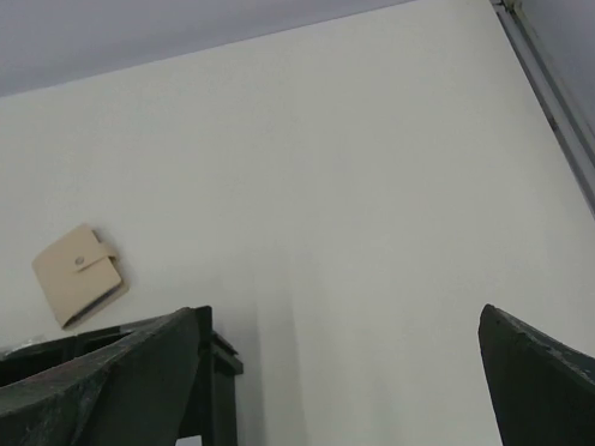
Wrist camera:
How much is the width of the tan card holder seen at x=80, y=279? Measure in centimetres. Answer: 8.6
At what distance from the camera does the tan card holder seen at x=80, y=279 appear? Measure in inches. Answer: 19.7
